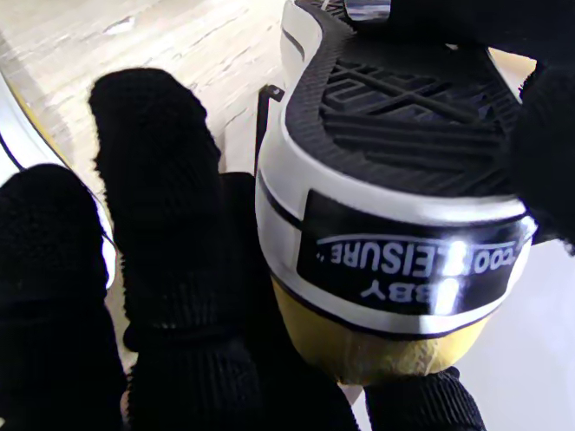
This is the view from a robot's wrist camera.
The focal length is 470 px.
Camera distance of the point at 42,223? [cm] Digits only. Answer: 8.7
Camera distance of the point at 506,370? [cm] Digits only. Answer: 52.3
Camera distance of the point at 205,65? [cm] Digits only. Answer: 33.3
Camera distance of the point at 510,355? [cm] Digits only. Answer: 53.2
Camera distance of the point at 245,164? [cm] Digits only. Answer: 49.4
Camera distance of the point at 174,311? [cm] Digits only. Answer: 8.2
